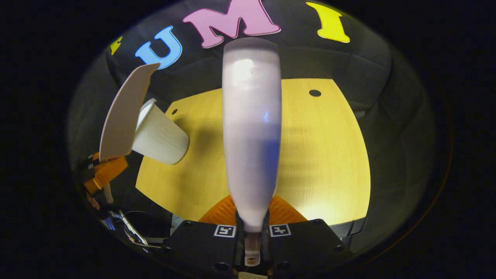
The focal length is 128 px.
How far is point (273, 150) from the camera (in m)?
0.083
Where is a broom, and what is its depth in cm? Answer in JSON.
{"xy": [251, 135], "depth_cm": 7.7}
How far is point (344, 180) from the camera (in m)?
0.242
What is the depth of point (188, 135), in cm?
49.4
